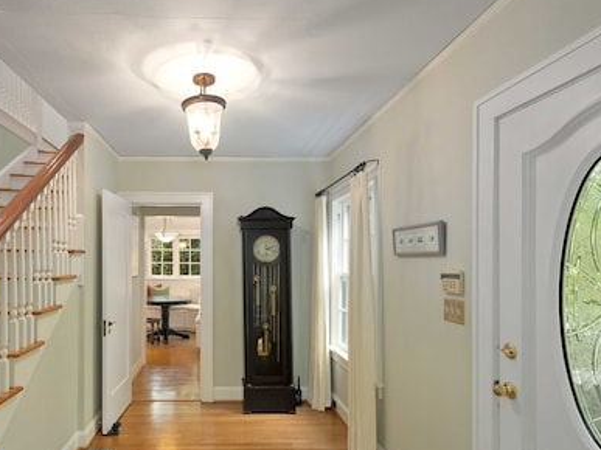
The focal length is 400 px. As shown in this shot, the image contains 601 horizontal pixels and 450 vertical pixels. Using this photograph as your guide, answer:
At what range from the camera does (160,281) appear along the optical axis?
8086 millimetres

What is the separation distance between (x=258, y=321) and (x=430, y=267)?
202 centimetres

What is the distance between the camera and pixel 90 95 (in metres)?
2.43

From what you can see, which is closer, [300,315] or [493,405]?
[493,405]

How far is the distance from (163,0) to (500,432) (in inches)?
84.7

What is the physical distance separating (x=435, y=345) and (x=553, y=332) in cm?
80

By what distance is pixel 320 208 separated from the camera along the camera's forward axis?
395cm

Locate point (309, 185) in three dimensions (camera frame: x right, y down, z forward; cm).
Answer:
(5, -39, 430)

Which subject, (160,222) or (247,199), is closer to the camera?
(247,199)

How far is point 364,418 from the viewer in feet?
9.21

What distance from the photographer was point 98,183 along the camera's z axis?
3.24 m

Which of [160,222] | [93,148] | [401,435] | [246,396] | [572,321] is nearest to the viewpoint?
[572,321]

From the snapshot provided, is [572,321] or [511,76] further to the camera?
[511,76]

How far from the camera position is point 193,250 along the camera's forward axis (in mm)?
8540

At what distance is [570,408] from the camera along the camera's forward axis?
56.2 inches

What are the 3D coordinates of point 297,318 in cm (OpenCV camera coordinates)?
(-7, 98, 416)

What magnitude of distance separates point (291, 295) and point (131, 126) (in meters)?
2.11

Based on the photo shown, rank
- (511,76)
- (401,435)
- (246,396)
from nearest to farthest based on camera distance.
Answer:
1. (511,76)
2. (401,435)
3. (246,396)

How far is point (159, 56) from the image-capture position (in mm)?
2032

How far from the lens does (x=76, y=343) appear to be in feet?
9.16

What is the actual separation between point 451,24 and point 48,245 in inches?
96.4

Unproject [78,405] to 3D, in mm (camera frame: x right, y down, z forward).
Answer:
(-1730, 1410, 2789)

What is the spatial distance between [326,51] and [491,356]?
5.18 ft
